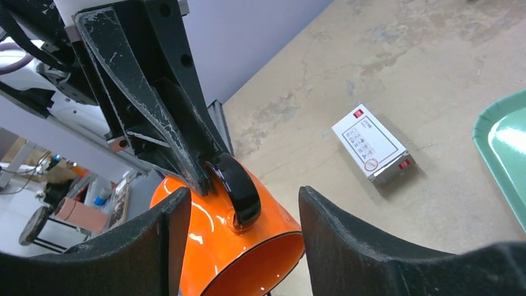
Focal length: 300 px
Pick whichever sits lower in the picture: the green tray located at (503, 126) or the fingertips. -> the fingertips
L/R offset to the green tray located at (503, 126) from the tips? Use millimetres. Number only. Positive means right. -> +272
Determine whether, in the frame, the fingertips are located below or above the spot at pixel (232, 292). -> above
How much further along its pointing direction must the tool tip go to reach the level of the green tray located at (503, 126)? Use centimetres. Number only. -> 14.1
